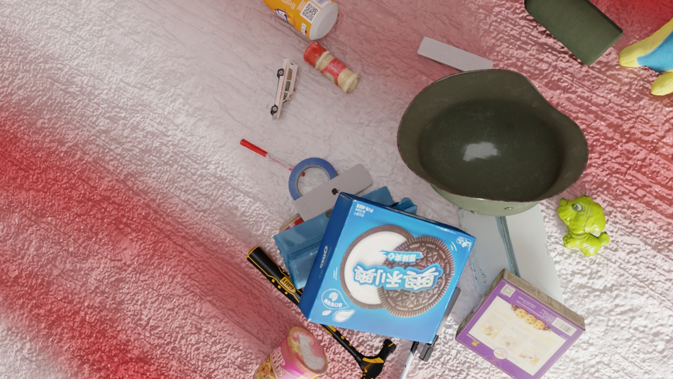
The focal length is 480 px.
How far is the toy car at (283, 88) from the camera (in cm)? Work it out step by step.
Edge pixels: (288, 58), (277, 119)
Real size parallel to the image plane: about 11.6 cm
Size in pixels = sqrt((288 - 277)^2 + (119 - 58)^2) = 62 px
Depth = focal length * real size / size in pixels = 480 * 11.6 / 62 = 89.8 cm
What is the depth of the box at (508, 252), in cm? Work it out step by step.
Edge pixels: (458, 210), (563, 301)
Real size parallel to the image plane: about 23.4 cm
Size in pixels = sqrt((563 - 458)^2 + (301 - 210)^2) = 139 px
Depth = focal length * real size / size in pixels = 480 * 23.4 / 139 = 80.8 cm
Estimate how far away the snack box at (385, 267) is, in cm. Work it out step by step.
Edge pixels: (317, 253), (453, 294)
Real size parallel to the image plane: about 22.4 cm
Size in pixels = sqrt((453 - 317)^2 + (294 - 253)^2) = 142 px
Depth = focal length * real size / size in pixels = 480 * 22.4 / 142 = 75.7 cm
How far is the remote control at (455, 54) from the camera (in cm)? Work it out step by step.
Edge pixels: (421, 41), (492, 68)
Real size parallel to the image plane: about 13.3 cm
Size in pixels = sqrt((492 - 421)^2 + (68 - 41)^2) = 76 px
Depth = focal length * real size / size in pixels = 480 * 13.3 / 76 = 84.0 cm
